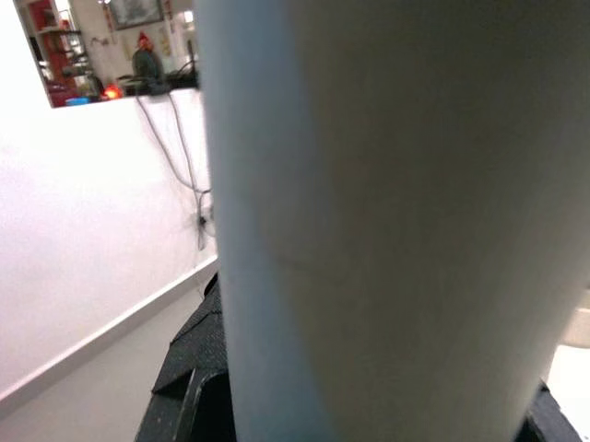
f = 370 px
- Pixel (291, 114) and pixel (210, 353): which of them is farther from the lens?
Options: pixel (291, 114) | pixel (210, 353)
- pixel (210, 353)
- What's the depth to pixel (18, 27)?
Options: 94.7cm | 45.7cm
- 94.7cm
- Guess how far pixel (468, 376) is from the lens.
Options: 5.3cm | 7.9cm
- 5.3cm
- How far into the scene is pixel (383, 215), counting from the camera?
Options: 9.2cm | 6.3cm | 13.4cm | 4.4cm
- 4.4cm
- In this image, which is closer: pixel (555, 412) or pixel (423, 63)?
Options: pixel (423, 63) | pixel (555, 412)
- pixel (423, 63)
